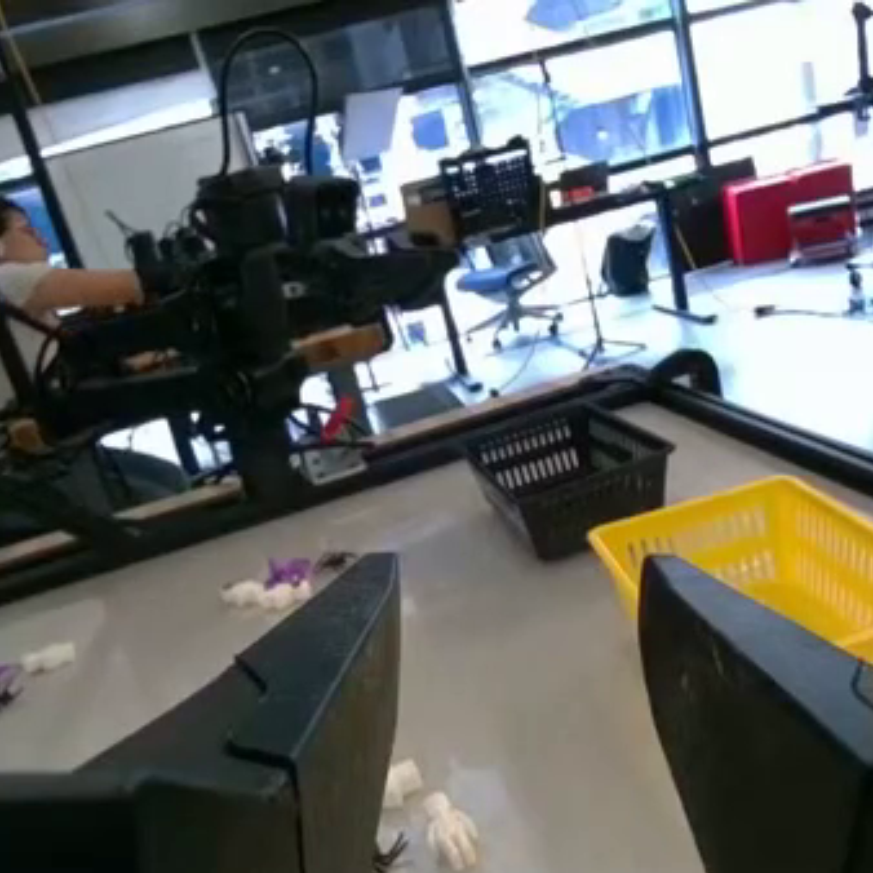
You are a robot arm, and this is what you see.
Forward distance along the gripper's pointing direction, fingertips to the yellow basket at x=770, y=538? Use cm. 30.2
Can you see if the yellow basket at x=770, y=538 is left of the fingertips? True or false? False
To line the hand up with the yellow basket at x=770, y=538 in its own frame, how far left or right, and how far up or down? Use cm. right: 14.8 / down: 13.5
